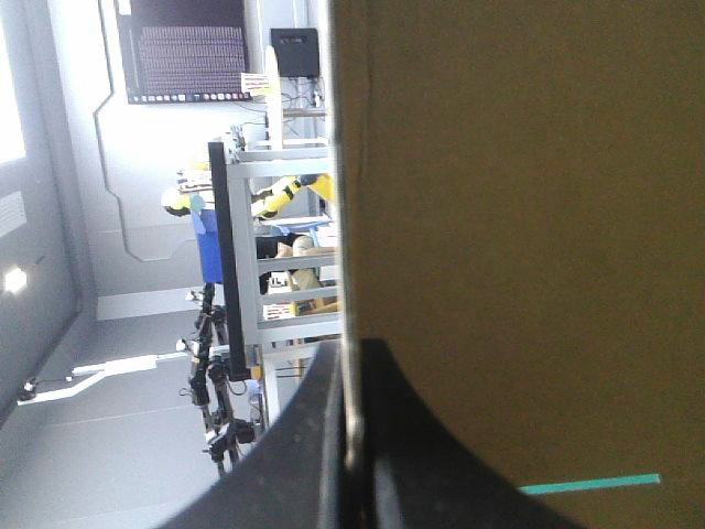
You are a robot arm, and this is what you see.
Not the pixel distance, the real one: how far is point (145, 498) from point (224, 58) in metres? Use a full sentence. The vector from point (145, 498) to point (224, 58) has a length of 3.60 meters.
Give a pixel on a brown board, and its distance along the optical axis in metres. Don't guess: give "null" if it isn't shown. (529, 220), 0.15 meters
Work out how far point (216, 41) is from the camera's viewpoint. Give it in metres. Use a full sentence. Point (216, 41) has a depth from the camera of 4.91 meters.
